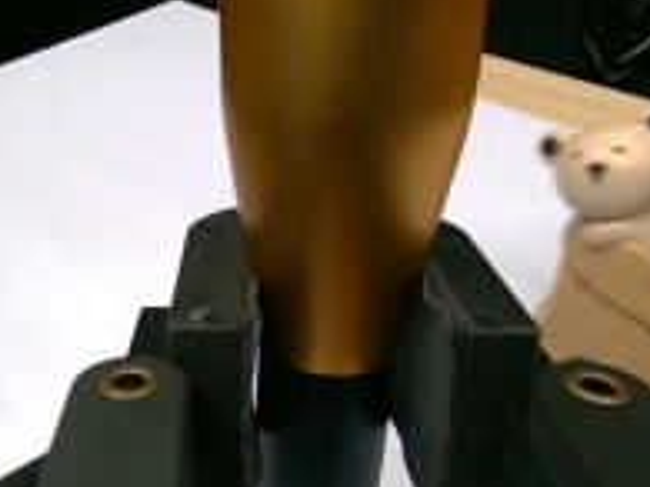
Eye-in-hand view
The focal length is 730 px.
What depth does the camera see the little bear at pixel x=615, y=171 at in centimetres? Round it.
19 centimetres
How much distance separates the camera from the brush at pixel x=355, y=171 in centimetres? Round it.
7 centimetres
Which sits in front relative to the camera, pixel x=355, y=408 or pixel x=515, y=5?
pixel x=355, y=408
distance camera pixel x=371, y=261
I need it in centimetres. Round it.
8 centimetres
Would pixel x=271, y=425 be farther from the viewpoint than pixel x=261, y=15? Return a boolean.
true
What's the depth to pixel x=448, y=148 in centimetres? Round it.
8 centimetres
